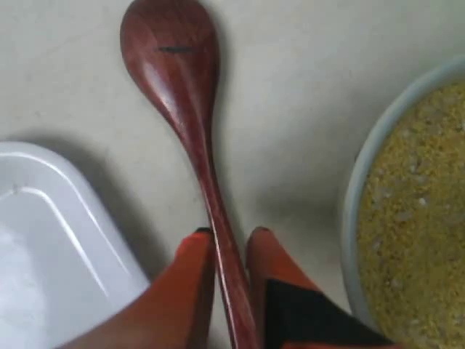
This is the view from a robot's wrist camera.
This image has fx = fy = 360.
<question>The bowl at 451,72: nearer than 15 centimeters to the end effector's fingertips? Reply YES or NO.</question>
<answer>YES</answer>
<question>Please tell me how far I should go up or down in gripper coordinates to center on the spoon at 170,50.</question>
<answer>6.2 centimeters up</answer>
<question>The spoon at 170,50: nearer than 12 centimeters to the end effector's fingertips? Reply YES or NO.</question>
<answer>YES</answer>
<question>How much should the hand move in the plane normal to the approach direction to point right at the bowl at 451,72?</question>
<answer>6.9 centimeters right; 5.7 centimeters up</answer>
